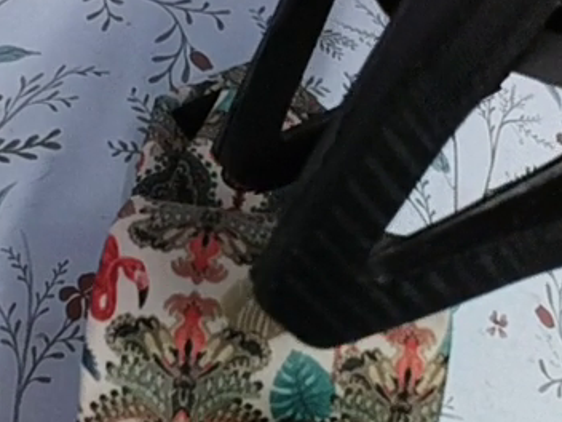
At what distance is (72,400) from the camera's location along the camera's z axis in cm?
13.5

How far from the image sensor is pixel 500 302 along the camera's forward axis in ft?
0.629

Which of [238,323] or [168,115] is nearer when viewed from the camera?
[238,323]

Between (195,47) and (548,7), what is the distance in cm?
17.3

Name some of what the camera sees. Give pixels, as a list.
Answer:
- tie [205, 358]

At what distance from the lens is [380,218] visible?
0.064 meters

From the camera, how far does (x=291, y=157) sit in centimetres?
13.0

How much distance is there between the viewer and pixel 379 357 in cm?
9.3

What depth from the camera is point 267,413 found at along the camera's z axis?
91 mm

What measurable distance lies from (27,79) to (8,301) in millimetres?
81

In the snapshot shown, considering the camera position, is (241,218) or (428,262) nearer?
(428,262)

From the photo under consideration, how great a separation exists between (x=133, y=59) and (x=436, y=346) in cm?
15.2

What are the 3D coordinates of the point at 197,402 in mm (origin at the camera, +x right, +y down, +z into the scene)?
(-14, 33, 89)

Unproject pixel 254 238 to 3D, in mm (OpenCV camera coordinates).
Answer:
(-5, 5, 98)

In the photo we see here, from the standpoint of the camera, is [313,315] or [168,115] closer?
[313,315]

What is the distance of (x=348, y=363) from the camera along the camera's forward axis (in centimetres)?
9.2

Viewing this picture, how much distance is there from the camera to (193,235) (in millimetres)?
96

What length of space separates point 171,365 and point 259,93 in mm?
64
